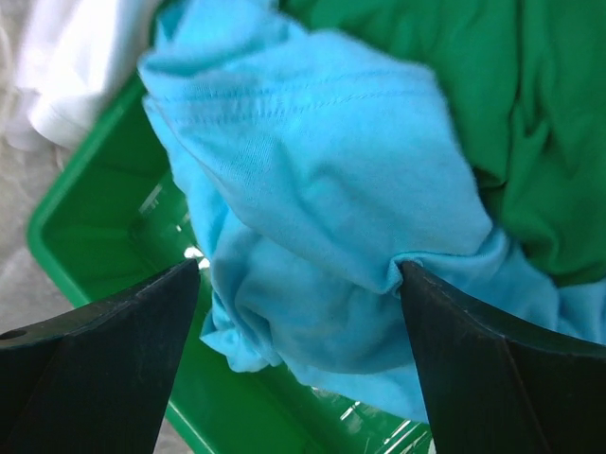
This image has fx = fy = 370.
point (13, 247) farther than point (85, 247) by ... 7.0 centimeters
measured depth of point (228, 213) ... 15.6 centimeters
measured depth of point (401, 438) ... 20.6 centimeters
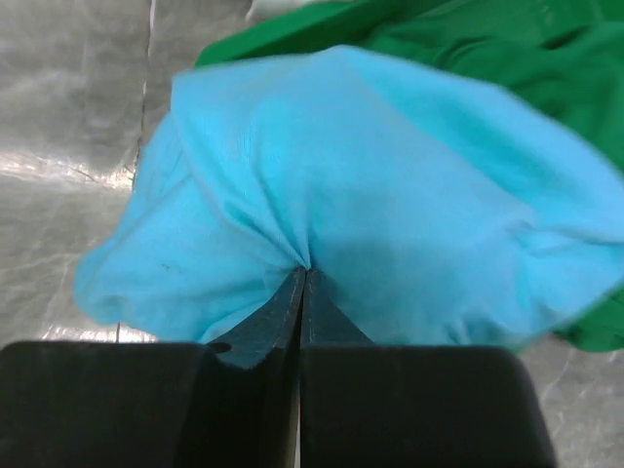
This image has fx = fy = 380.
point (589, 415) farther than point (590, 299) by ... 14.3 centimeters
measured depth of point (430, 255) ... 14.3 centimeters
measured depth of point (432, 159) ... 15.2 centimeters
